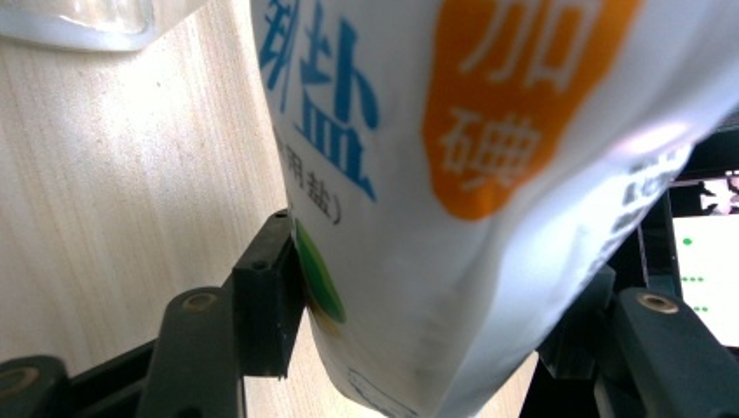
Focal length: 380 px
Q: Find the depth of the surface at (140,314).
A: Somewhere near 124 millimetres.
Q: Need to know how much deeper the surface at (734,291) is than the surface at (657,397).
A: 1829 millimetres farther.
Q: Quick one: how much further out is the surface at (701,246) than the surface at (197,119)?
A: Estimated 1774 millimetres.
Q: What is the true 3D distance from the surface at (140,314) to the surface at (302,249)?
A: About 84 millimetres.
